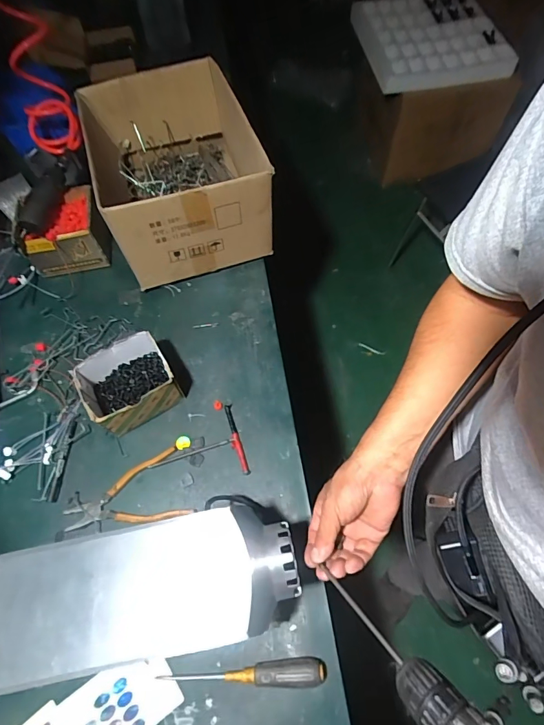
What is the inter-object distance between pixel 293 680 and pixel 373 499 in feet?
0.960

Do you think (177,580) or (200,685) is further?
(200,685)

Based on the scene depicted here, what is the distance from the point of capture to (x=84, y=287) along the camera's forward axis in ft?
2.789

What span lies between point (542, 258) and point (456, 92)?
5.445ft

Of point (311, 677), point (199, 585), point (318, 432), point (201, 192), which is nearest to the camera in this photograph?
point (199, 585)

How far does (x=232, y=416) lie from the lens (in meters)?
0.699

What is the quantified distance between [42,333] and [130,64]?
2.751 feet

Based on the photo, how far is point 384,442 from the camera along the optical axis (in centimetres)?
43.7

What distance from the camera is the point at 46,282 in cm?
85.3

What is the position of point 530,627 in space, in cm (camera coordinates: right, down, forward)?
(20.8, 21.2, 31.7)

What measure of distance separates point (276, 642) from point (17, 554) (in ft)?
1.210

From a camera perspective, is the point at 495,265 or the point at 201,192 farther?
the point at 201,192

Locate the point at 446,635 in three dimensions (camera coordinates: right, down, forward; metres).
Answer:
(0.493, 0.771, 1.116)

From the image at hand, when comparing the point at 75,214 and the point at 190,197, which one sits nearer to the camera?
the point at 190,197

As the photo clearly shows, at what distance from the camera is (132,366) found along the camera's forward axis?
0.718 meters

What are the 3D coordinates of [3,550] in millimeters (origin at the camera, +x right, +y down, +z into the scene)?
(-433, 303, 637)

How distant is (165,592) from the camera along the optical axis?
0.428 m

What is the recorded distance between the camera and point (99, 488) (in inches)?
25.70

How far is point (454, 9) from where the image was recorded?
1602 millimetres

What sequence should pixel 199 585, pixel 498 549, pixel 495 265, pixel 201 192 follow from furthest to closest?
pixel 201 192
pixel 199 585
pixel 498 549
pixel 495 265

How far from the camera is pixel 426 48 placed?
1.549m

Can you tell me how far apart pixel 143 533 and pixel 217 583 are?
0.100 metres

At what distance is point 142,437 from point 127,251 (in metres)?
0.338
